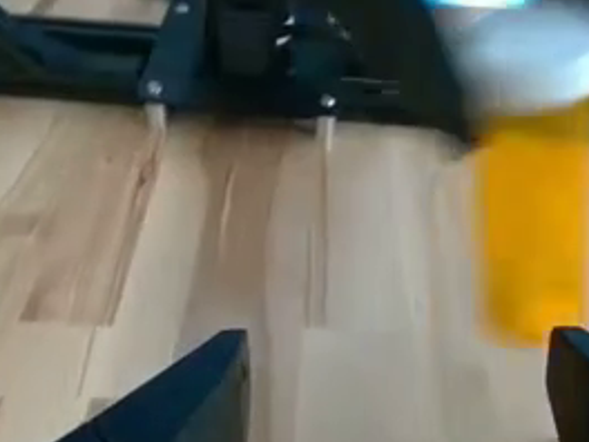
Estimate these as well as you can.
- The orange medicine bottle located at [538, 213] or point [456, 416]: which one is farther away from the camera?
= point [456, 416]
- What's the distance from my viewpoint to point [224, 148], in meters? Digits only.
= 0.449
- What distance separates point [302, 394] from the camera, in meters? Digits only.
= 0.320
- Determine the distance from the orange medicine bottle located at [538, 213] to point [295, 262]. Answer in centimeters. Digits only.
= 25.9
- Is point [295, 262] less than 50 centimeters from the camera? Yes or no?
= yes
